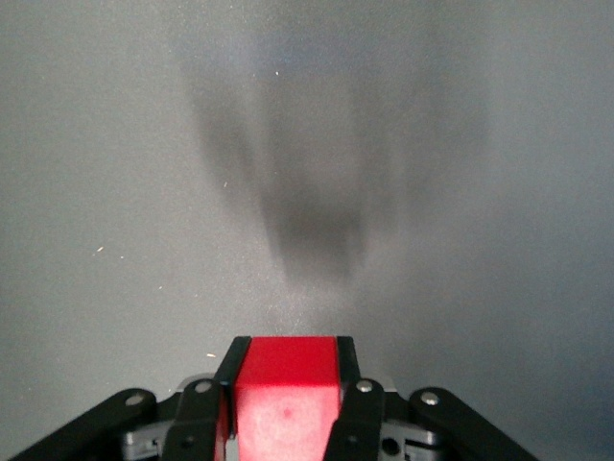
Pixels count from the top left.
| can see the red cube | yes |
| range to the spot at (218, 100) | 0.185 metres |
